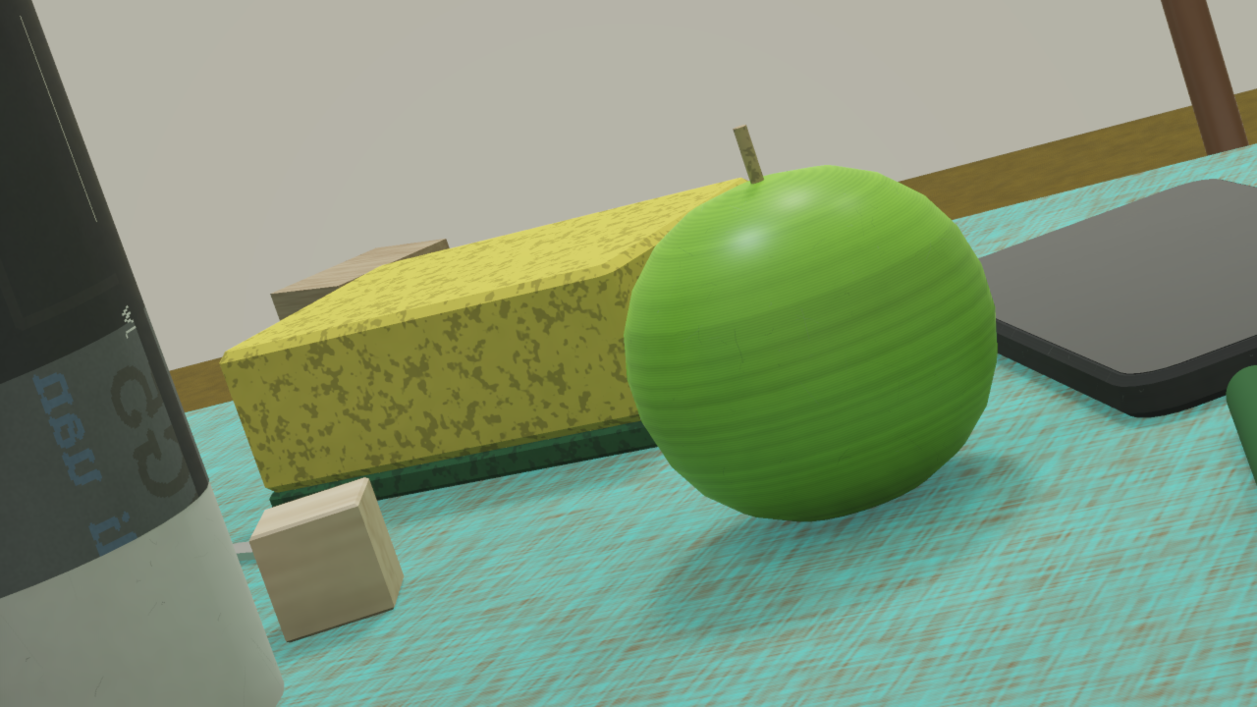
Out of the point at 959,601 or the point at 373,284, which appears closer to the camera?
the point at 959,601

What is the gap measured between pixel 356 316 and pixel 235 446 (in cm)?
14.3

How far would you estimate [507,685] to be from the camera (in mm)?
500

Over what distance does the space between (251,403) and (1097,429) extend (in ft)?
0.736

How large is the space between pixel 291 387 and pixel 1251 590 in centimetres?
30.1

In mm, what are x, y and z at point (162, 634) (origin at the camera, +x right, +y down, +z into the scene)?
(-79, 48, 513)

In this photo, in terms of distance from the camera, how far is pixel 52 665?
503 millimetres

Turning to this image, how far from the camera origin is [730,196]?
0.525 m

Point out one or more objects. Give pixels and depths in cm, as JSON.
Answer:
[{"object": "block", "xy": [327, 560], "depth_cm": 57.3}, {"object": "sponge", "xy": [458, 361], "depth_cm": 65.2}]

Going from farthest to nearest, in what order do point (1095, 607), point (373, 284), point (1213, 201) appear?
point (373, 284)
point (1213, 201)
point (1095, 607)

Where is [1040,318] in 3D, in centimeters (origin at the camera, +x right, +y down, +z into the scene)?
(8.1, -0.7, 59.5)

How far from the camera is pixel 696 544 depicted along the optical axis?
548 mm

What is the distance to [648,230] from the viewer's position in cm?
65.3

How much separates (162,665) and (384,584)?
70 mm

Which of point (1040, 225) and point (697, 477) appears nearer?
point (697, 477)

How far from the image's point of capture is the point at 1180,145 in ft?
15.897

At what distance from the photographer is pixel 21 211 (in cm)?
50.2

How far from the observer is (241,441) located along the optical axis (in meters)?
0.807
